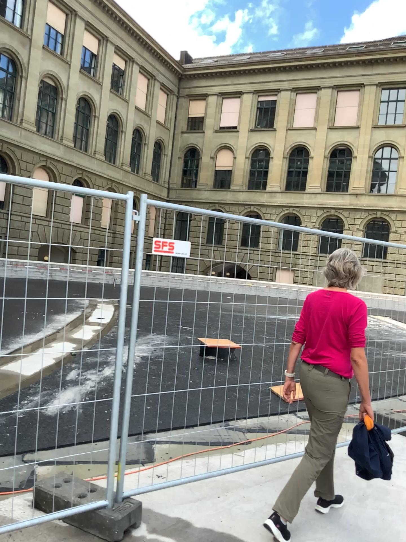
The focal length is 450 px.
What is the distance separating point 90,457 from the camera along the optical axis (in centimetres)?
347

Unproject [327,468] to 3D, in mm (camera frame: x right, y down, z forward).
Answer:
(785, 1257, 2840)

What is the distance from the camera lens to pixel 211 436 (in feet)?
13.7

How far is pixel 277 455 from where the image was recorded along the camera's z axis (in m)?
3.79

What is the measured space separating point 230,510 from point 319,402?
3.13ft

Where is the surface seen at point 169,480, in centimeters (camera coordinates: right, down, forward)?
(-25, 149, 316)

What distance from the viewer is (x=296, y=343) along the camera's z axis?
304 centimetres

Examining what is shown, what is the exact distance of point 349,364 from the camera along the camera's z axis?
271 cm

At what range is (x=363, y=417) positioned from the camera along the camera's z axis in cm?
269

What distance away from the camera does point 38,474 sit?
2896mm

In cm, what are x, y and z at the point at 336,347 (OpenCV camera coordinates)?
(82, 48, 276)

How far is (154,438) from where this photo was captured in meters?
3.93

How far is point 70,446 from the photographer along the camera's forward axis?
3.54 metres

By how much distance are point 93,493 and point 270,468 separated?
1.44m
